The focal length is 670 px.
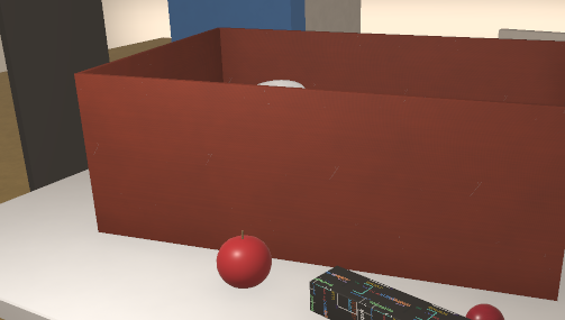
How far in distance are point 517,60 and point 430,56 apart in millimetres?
135

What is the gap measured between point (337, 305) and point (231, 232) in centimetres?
21.1

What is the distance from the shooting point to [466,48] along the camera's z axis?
3.446 feet

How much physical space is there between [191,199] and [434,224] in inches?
12.15

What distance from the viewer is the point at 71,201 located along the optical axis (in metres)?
1.038

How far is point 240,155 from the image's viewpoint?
806 mm

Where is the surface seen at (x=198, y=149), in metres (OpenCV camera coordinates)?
(-0.103, -0.012, 0.825)

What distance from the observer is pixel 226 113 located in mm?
794

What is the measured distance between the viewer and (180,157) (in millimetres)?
839

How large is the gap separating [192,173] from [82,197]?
0.294 m

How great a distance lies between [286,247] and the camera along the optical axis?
0.824 m

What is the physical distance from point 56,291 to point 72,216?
0.220 meters

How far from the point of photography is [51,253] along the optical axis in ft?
2.868

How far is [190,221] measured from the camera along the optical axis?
0.866 metres

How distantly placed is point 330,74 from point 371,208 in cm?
43.5

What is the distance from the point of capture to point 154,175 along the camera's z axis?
0.863 meters

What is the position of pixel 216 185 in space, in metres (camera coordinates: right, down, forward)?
(-0.082, 0.032, 0.833)

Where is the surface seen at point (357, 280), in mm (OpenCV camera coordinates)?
(80, 128, 703)
